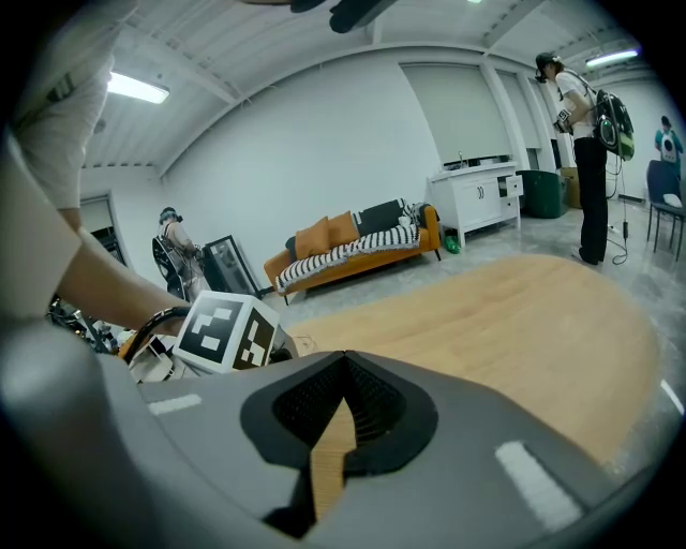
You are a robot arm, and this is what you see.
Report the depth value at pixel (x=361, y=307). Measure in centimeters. approx. 43.1 centimeters
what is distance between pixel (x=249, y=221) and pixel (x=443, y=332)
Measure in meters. approx. 2.207 meters
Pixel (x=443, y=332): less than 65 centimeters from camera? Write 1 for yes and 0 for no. 1
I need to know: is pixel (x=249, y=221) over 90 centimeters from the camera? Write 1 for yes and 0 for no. 1
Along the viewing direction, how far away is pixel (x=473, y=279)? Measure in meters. approx. 0.351 meters
